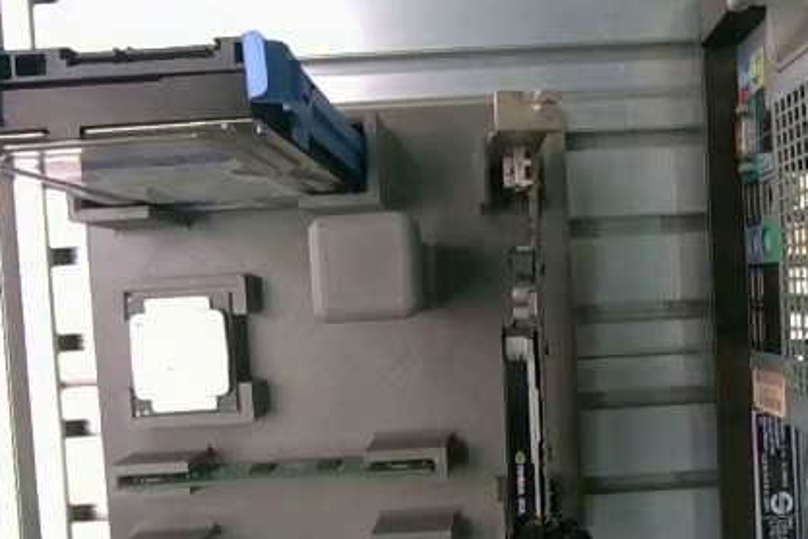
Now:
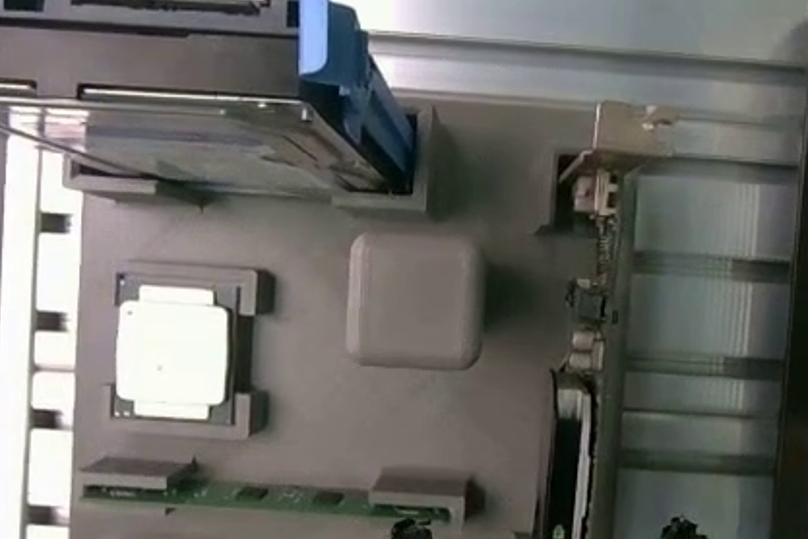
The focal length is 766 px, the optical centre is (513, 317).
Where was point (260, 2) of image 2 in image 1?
[213, 47]
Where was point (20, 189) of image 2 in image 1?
[30, 230]
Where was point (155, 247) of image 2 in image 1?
[154, 265]
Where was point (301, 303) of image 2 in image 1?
[285, 299]
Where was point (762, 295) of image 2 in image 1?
[687, 243]
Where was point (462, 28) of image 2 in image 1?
[394, 43]
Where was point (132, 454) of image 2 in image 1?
[155, 448]
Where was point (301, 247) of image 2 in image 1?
[280, 250]
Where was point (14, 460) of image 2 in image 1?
[53, 467]
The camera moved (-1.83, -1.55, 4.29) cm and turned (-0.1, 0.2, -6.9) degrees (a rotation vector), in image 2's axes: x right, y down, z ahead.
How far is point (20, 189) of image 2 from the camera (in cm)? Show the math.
Match in image 1: (30, 230)
Lens distortion: small
With the camera's turn undone = (30, 230) rotated by (0.1, -0.2, 6.9) degrees = (40, 171)
Parallax in x = 40 − 20 = 20 px
Pixels from centre = 40 − 513 = -473 px
Depth = (focal length × move right − pixels from centre × move ahead) / parallax = (766 × (-1.83) − (-473) × 4.29) / 20 = (-1401.78 − (-2029.17)) / 20 = 627.39 / 20 = 31.4 cm
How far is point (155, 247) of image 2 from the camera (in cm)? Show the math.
Match in image 1: (154, 265)
Lens distortion: small
With the camera's turn undone = (154, 265) rotated by (0.1, -0.2, 6.9) degrees = (160, 221)
Parallax in y = 221 − 247 = -26 px
Pixels from centre = 221 − 317 = -96 px
Depth = (focal length × move down − pixels from centre × move ahead) / parallax = (766 × (-1.55) − (-96) × 4.29) / (-26) = (-1187.3 − (-411.84)) / (-26) = -775.46 / (-26) = 29.8 cm
